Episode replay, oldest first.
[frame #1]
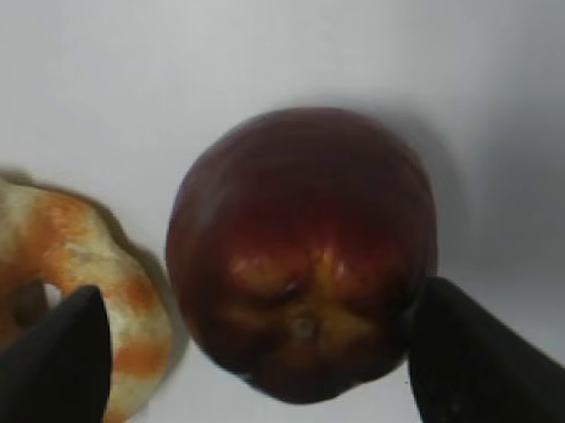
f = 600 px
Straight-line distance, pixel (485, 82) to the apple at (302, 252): 3.6 in.
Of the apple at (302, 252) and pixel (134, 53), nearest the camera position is the apple at (302, 252).
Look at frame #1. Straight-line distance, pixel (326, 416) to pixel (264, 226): 4.9 in.
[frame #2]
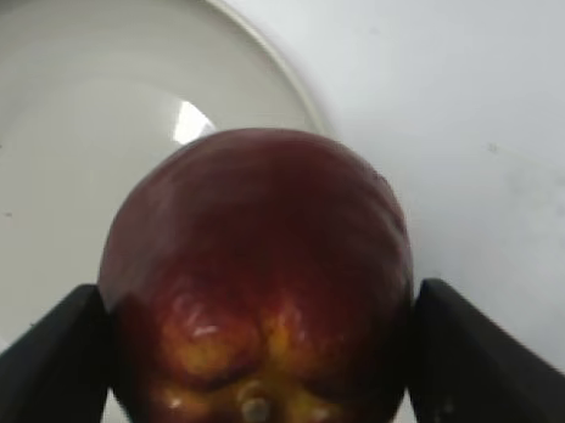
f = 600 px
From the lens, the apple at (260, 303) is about 3.8 in away.
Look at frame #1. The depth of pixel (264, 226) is 4.8 in.
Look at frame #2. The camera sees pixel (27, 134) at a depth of 10.1 in.
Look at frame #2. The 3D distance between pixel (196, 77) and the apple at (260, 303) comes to 6.5 in.
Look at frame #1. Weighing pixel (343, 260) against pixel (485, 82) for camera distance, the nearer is pixel (343, 260).
